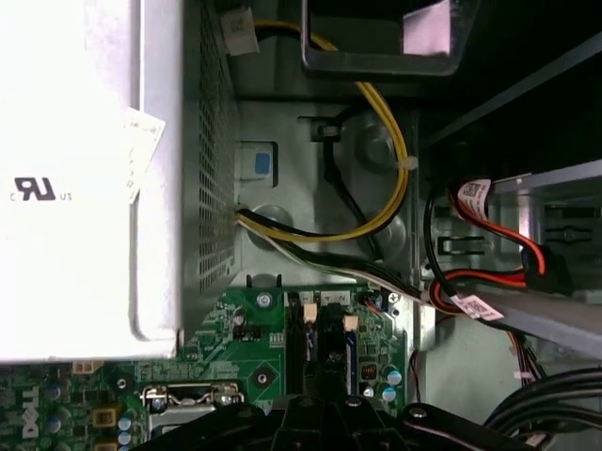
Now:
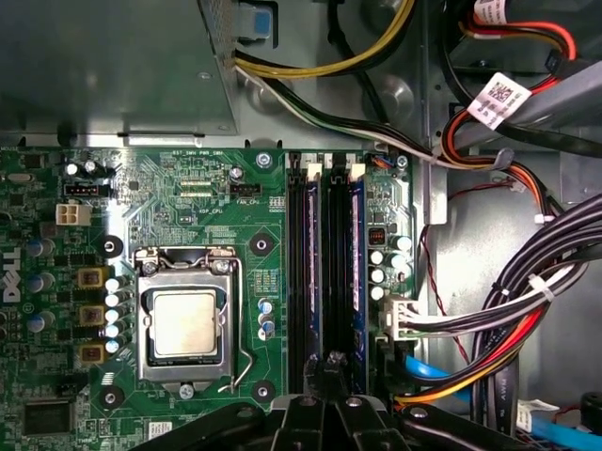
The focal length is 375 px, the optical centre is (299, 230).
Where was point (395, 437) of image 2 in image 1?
on the gripper
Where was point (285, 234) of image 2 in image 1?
[284, 367]
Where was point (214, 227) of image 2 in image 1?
[219, 363]
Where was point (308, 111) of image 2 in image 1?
[307, 257]
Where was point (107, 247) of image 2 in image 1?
[120, 384]
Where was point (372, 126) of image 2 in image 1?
[365, 267]
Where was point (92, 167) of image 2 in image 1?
hidden
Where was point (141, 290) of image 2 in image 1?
[151, 427]
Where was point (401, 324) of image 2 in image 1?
out of view
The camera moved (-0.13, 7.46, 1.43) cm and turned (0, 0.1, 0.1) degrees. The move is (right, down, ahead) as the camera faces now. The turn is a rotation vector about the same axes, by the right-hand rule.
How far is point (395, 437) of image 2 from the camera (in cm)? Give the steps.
Same point in image 1: it moves with the camera, so can't triangulate
Depth ≈ 8.5 cm
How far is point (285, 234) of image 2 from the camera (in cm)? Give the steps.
Same point in image 1: (284, 367)
Lens distortion: small
Corrected for the turn = (284, 367) rotated by (0, -0.1, -0.1) degrees = (284, 367)
Parallax in y = 367 − 234 = 133 px
Pixels from centre = 367 − 230 = 137 px
Depth = (focal length × move down − pixels from centre × move ahead) / parallax = (375 × 7.46 − 137 × 1.43) / 133 = (2797.5 − 195.91) / 133 = 2601.59 / 133 = 19.6 cm
